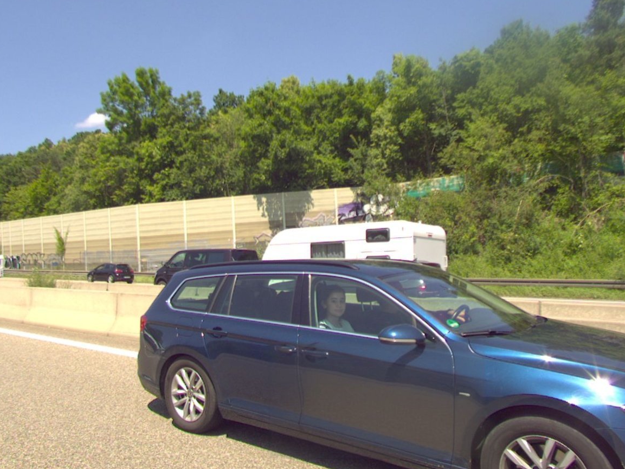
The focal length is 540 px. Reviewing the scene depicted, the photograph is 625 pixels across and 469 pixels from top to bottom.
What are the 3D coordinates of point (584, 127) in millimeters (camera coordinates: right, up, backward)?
(14365, 5490, -30329)

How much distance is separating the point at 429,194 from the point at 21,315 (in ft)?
95.5

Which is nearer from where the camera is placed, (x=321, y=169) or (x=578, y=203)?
(x=578, y=203)

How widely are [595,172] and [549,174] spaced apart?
130 inches

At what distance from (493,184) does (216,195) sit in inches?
914

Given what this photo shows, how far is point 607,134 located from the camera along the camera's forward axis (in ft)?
115

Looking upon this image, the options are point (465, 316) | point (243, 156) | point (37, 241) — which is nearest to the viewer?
point (465, 316)

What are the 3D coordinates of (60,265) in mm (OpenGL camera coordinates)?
(-24227, -2863, -49969)

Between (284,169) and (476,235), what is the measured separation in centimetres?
2783

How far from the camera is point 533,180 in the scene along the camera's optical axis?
102 feet

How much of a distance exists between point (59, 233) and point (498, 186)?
128 feet

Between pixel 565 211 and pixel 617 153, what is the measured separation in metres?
4.66

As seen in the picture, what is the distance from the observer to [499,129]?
35539mm

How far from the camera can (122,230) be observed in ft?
145

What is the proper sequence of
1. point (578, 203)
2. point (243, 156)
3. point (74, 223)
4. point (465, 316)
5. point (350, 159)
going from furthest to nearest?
point (74, 223) → point (243, 156) → point (350, 159) → point (578, 203) → point (465, 316)

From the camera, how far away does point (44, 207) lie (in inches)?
2728

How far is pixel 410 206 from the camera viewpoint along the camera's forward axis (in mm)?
34887

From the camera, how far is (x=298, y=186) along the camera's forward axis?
4323 centimetres

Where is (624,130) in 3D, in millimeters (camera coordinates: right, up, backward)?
(17492, 5699, -32379)

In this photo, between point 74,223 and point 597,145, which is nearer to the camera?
point 597,145

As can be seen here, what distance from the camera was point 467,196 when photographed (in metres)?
33.7

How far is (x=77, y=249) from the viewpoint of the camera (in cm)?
4817

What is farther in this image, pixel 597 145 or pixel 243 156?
pixel 243 156
